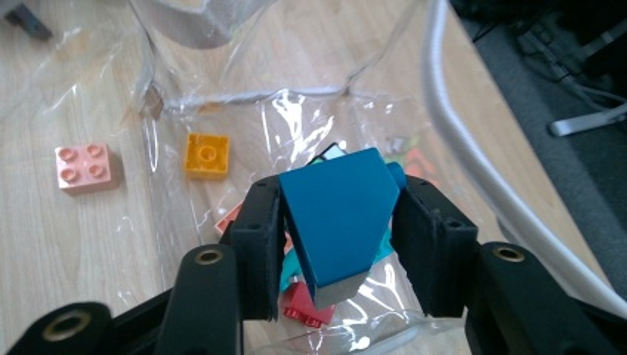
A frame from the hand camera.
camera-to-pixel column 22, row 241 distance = 8.6 in.
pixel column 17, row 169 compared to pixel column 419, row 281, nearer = Pixel column 419, row 281.
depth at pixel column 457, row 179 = 13.6 in.
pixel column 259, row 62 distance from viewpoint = 12.6 in.
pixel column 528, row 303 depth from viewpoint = 2.0 in.
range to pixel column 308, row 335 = 9.8 in.
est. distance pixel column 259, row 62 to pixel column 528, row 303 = 12.4 in.
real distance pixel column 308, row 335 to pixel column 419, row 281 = 7.7 in.
